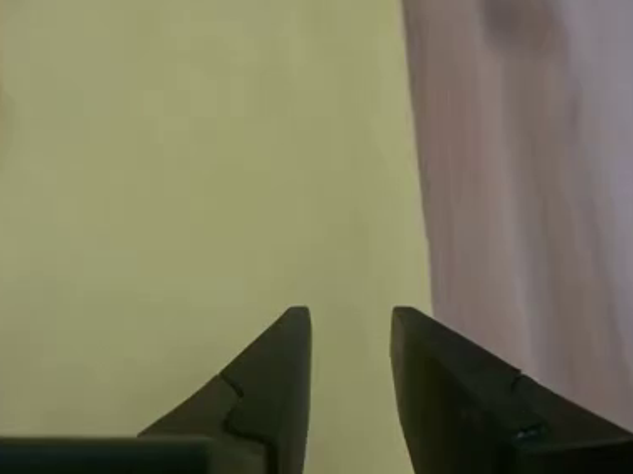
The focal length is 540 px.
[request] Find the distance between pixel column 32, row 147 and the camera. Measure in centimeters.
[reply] Approximately 15.6 centimeters
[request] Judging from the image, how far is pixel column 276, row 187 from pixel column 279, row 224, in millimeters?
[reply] Approximately 12 millimeters
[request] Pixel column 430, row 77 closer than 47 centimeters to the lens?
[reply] Yes
